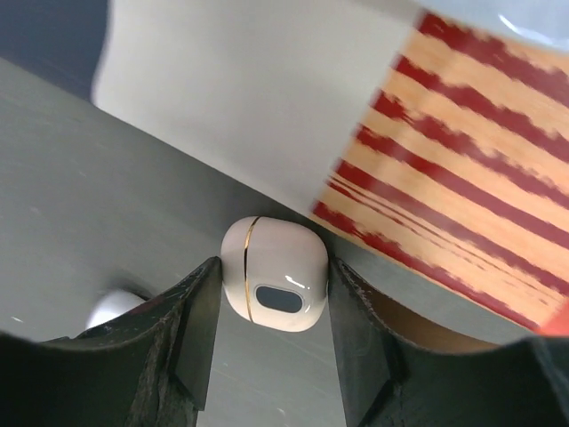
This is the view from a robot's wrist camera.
Distance, please: fingertips to the peach case seen at <276, 289>. about 1.3 cm
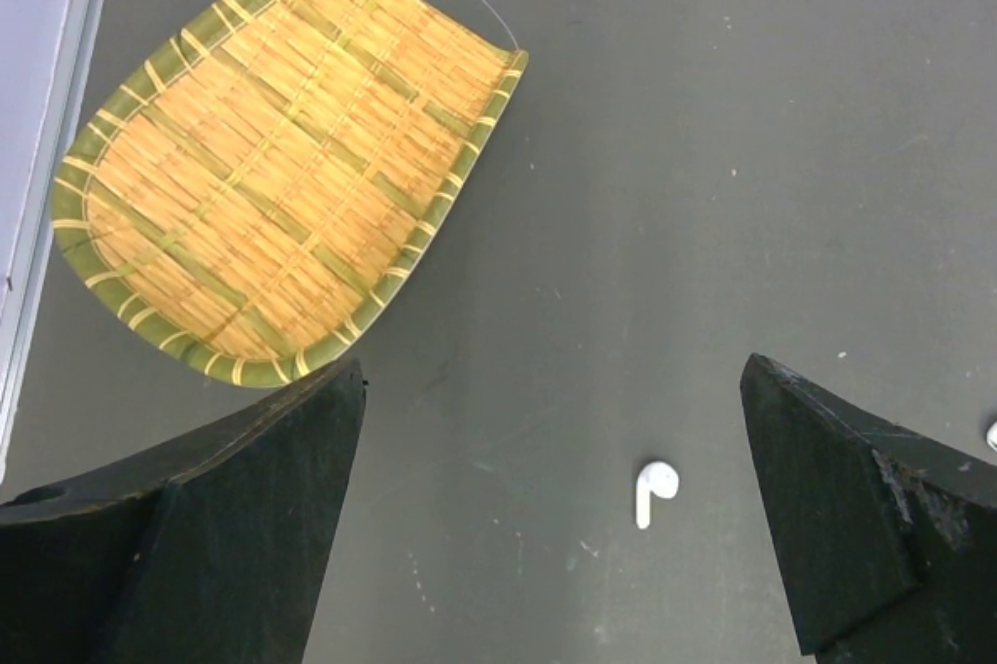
Distance, please: fingertips to the woven tray seen at <269, 173>. about 24.2 cm
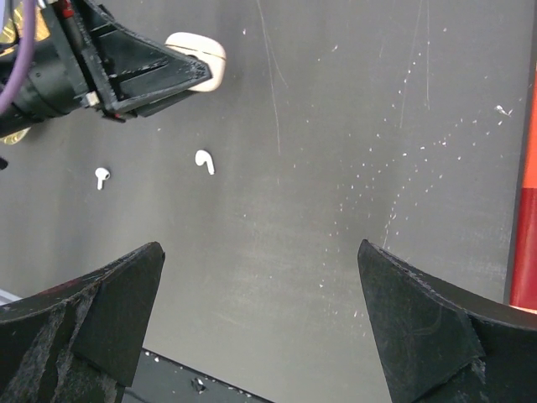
Distance, please: fingertips to the held case seen at <216, 67>. about 19.4 cm
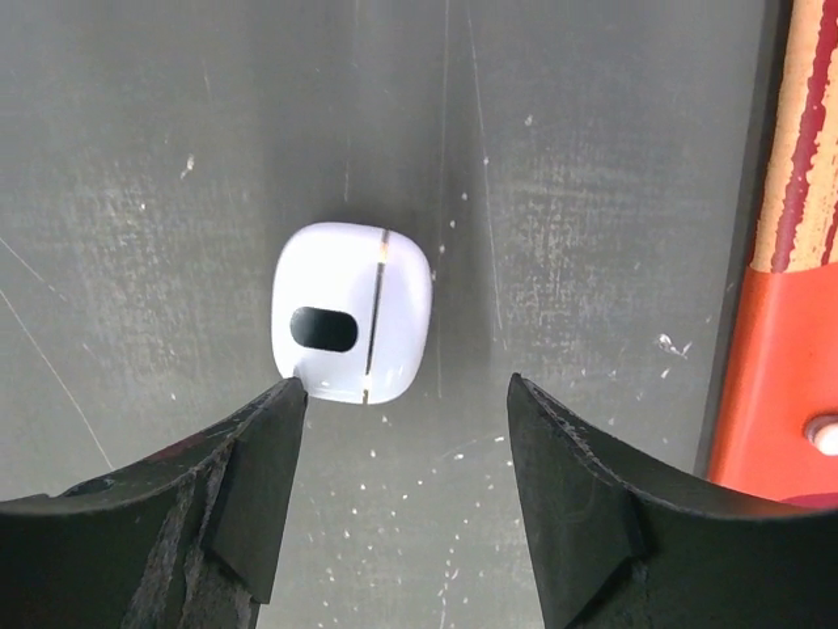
Distance, please: fingertips to the white charging case seen at <351, 312>. about 2.8 cm
